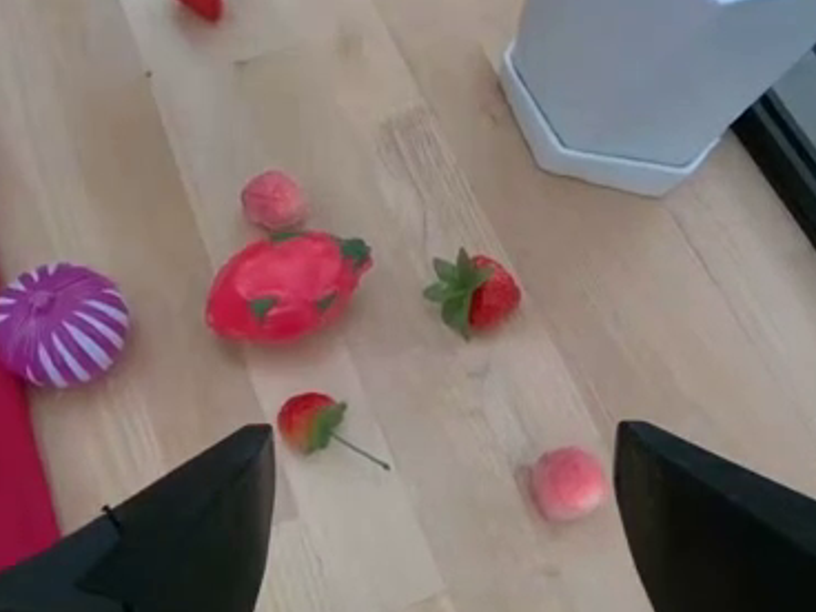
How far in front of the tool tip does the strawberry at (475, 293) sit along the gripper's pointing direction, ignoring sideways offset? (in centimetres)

21.7 cm

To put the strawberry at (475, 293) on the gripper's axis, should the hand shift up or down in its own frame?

Down

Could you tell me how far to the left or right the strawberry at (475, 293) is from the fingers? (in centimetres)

3.5 cm to the right

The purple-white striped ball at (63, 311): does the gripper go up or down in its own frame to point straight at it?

Down

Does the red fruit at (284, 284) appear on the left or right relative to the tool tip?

Left

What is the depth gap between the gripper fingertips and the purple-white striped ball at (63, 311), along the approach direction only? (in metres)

0.182 m

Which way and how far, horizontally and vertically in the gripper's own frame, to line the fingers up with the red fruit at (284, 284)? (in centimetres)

4.8 cm to the left, 3.3 cm down

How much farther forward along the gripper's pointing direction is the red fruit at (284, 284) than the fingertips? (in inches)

7.7 in

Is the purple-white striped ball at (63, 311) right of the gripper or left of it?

Left

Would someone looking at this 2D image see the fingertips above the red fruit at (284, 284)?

No

